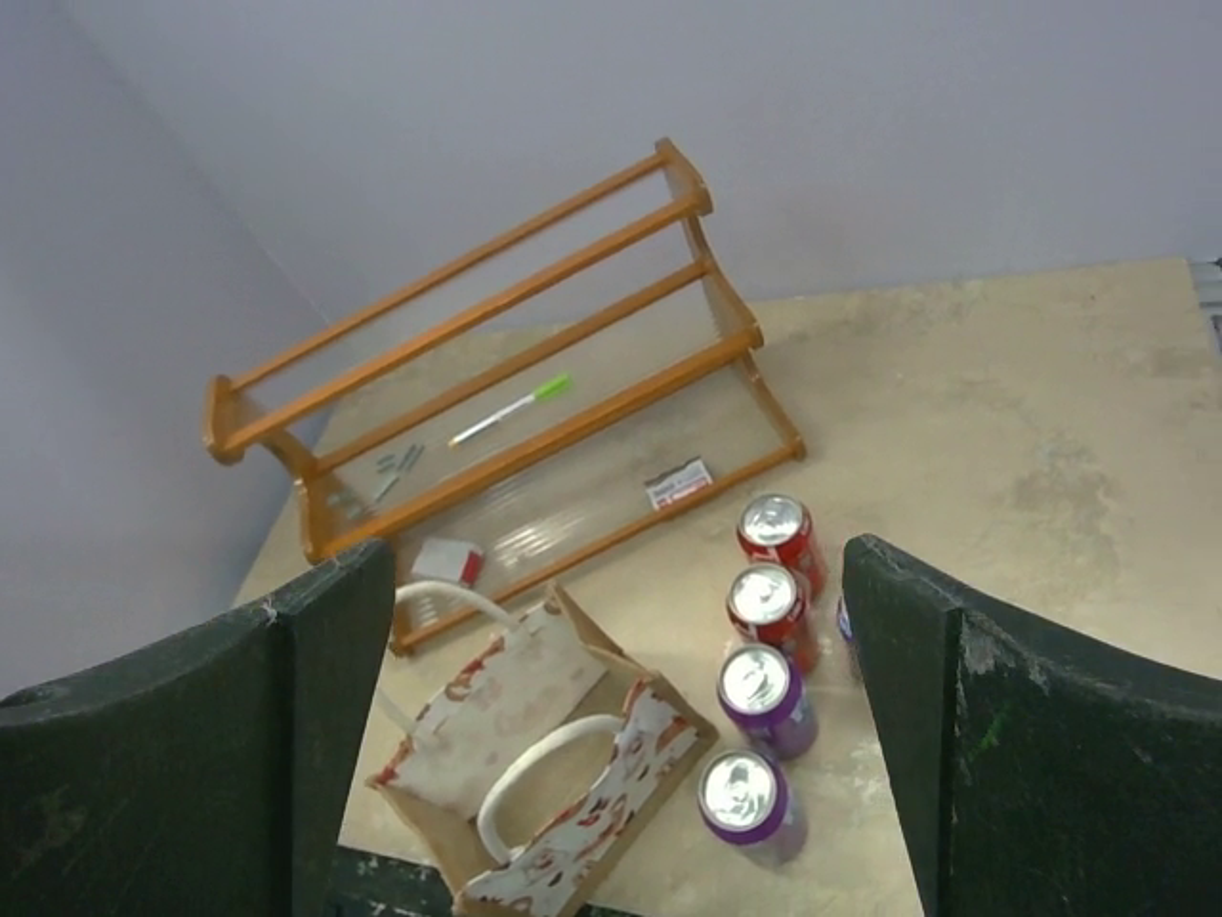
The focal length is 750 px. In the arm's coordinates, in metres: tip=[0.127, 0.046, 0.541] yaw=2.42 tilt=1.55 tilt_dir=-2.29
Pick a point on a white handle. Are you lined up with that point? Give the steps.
White handle: at (596, 725)
Going straight down, the gripper lands at: (872, 908)
Gap right in the picture: about -0.165 m
Gap up in the picture: about 0.112 m
Picture right, in the arm's axes = (cos(yaw), sin(yaw)) = (cos(2.42), sin(2.42)) = (-0.751, 0.661)
Picture up, in the arm's axes = (-sin(yaw), cos(yaw)) = (-0.661, -0.751)
Move = gap right * picture right + gap up * picture up = -0.165 * (-0.751, 0.661) + 0.112 * (-0.661, -0.751) = (0.050, -0.193) m
New position = tip + move = (0.127, 0.046) + (0.050, -0.193) = (0.177, -0.147) m
Distance to move = sqrt(0.050^2 + (-0.193)^2) = 0.199 m
Lined up (within 0.02 m)? 0.199 >= 0.02, so no
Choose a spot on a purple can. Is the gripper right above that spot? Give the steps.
Purple can: at (760, 692)
Going straight down, the gripper lands at: (872, 908)
Gap right in the picture: about -0.046 m
Gap up in the picture: about 0.130 m
Picture right, in the arm's axes = (cos(yaw), sin(yaw)) = (cos(2.42), sin(2.42)) = (-0.751, 0.661)
Picture up, in the arm's axes = (-sin(yaw), cos(yaw)) = (-0.661, -0.751)
Move = gap right * picture right + gap up * picture up = -0.046 * (-0.751, 0.661) + 0.130 * (-0.661, -0.751) = (-0.051, -0.128) m
New position = tip + move = (0.127, 0.046) + (-0.051, -0.128) = (0.076, -0.082) m
Distance to move = sqrt((-0.051)^2 + (-0.128)^2) = 0.138 m
Lined up (within 0.02 m)? 0.138 >= 0.02, so no
